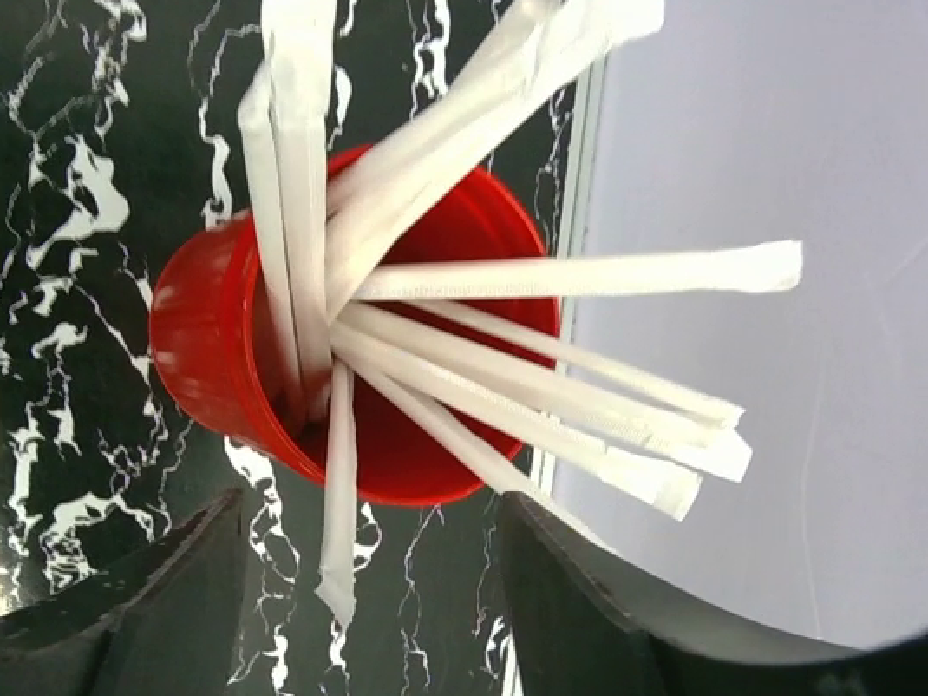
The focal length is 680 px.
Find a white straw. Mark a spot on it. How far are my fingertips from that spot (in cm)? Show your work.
Where the fingertips would meet: at (371, 504), depth ≈ 14.9 cm
White straw: at (710, 408), depth ≈ 18.0 cm
Ahead = object depth - fingertip depth = 18.0 - 14.9 = 3.1 cm
Right of the fingertips ≈ 9.0 cm
Down from the fingertips ≈ -2.1 cm
Straight-line distance = √(ahead² + right² + down²) = √(3.1² + 9.0² + (-2.1)²) = 9.7 cm
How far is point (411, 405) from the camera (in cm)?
23.0
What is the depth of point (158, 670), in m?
0.087
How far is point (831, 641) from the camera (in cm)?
31.8
